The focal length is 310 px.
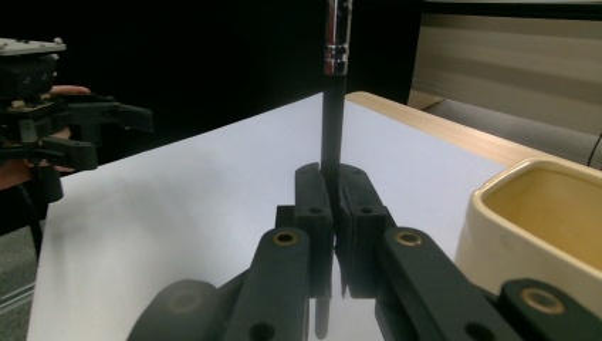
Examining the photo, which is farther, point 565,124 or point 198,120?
point 565,124

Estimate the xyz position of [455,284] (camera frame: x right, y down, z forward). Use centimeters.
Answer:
(2.7, 2.0, 5.4)

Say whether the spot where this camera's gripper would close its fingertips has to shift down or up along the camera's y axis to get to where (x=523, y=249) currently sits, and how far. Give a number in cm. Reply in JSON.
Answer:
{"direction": "down", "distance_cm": 3.2}

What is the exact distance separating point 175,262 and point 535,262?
28.5 centimetres

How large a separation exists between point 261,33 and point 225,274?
2.567 ft

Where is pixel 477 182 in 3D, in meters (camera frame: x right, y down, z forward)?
(0.201, 0.015, 0.348)

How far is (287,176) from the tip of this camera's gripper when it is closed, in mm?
291

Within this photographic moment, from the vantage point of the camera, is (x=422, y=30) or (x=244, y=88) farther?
(x=422, y=30)

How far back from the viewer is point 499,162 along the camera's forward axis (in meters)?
0.41

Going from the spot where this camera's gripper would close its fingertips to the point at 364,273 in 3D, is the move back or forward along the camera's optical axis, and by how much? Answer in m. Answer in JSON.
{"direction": "back", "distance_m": 0.035}

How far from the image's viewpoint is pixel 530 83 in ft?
4.02

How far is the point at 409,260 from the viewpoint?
0.200ft

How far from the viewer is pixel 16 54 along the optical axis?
27.0 centimetres

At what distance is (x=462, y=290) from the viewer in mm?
53

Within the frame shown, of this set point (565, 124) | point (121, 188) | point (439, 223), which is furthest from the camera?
point (565, 124)

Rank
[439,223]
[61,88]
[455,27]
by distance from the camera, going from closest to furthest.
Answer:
1. [439,223]
2. [61,88]
3. [455,27]

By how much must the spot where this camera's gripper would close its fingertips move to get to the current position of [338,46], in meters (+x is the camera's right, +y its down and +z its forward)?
(0.001, -0.039, -0.031)

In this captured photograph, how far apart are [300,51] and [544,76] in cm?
96.1

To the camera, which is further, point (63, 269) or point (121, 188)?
point (121, 188)

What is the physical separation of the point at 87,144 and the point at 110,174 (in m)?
0.24

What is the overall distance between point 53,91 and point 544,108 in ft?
5.04

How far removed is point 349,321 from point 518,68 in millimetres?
1416

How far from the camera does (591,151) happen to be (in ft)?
3.85

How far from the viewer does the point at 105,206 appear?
391 mm

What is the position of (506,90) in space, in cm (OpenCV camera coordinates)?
(87.9, -33.9, 130.9)

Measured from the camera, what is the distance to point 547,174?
0.19m

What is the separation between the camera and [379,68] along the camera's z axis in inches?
47.81
